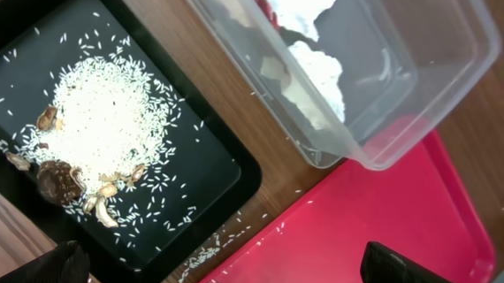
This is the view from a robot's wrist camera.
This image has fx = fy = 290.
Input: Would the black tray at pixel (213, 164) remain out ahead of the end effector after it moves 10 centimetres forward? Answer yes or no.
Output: yes
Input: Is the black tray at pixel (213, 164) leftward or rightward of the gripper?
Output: left
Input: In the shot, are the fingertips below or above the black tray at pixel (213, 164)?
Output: below
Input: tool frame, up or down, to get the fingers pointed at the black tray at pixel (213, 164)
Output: down
